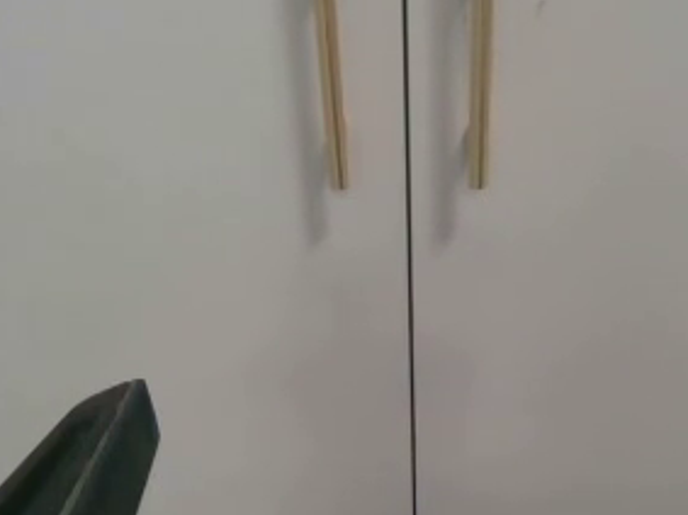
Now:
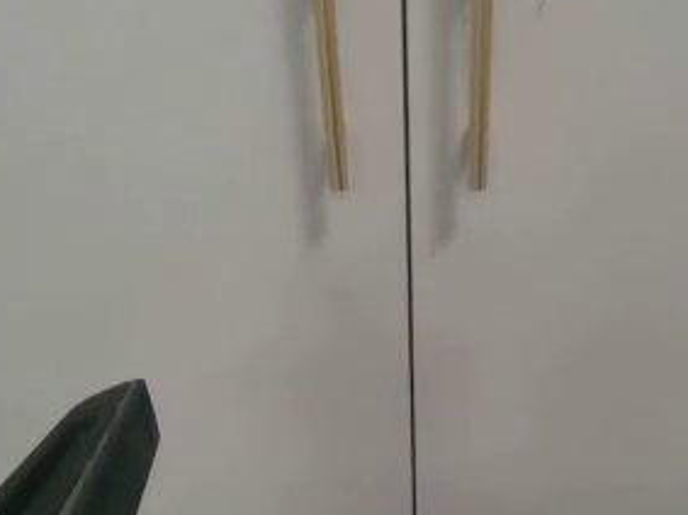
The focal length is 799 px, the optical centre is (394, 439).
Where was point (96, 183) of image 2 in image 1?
[96, 183]
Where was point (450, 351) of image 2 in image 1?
[450, 351]
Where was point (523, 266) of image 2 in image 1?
[523, 266]
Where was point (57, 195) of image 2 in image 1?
[57, 195]
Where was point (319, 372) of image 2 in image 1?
[319, 372]
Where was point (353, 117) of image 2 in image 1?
[353, 118]
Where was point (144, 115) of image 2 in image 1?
[144, 115]
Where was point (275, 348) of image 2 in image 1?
[275, 348]
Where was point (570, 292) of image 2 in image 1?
[570, 293]
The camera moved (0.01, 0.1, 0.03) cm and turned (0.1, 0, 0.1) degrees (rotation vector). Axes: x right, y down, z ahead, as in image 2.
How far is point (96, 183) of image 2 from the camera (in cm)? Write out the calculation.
Same point in image 1: (96, 183)
Lens distortion: small
With the camera's turn undone = (96, 183) rotated by (-0.1, 0, -0.1) degrees = (96, 185)
Parallax in y = 185 - 183 = 2 px, too small to triangulate
Depth ≈ 47.7 cm
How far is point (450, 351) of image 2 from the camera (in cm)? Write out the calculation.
Same point in image 1: (450, 351)
Lens distortion: small
With the camera's turn undone = (450, 351) rotated by (-0.1, 0, -0.1) degrees = (450, 352)
Parallax in y = 352 - 351 = 1 px, too small to triangulate
Depth ≈ 55.1 cm
